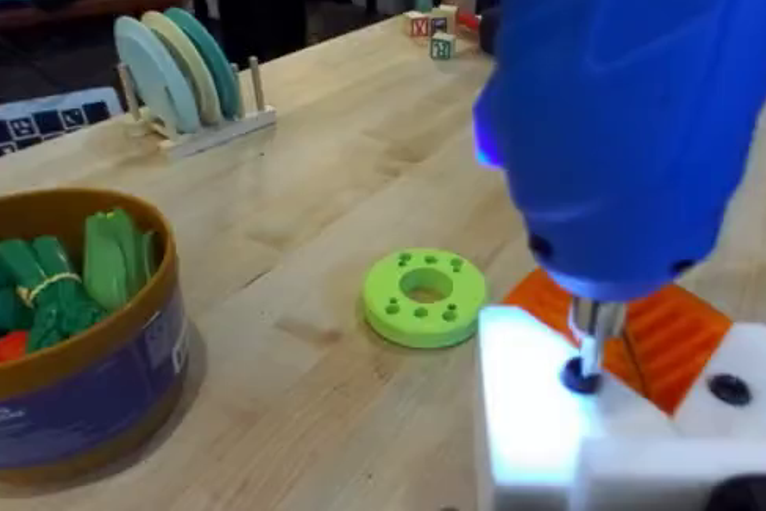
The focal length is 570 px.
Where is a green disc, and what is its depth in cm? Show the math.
Position in the image: (425, 285)
Opposite edges: (364, 298), (486, 298)
Size in pixels = 486 - 364 = 122 px
Real size ≈ 8.4 cm
Distance = focal length * real size / size in pixels = 570 * 8.4 / 122 = 39.2 cm
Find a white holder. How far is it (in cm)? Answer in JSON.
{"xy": [178, 143], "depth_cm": 55.4}
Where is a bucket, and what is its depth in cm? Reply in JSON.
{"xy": [62, 408], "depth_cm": 25.0}
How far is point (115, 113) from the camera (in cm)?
142.9
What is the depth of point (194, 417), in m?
0.324
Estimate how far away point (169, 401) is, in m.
0.310
